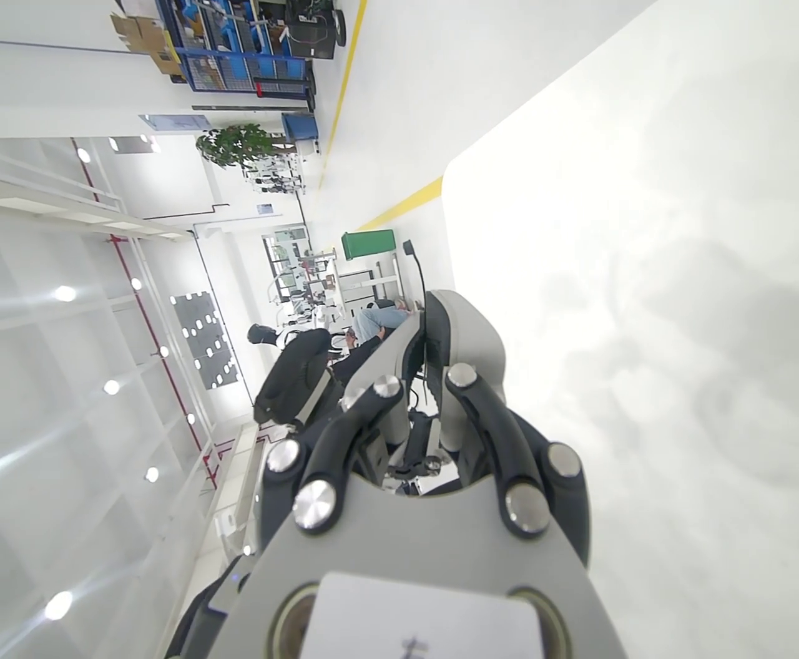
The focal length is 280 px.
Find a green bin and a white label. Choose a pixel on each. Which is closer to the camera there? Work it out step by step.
Green bin: at (362, 243), depth ≈ 246.4 cm
White label: at (362, 616), depth ≈ 4.4 cm
Comparison: 4.4 < 246.4
Answer: white label
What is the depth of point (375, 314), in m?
2.436
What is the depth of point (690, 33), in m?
0.162
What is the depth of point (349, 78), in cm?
278.6
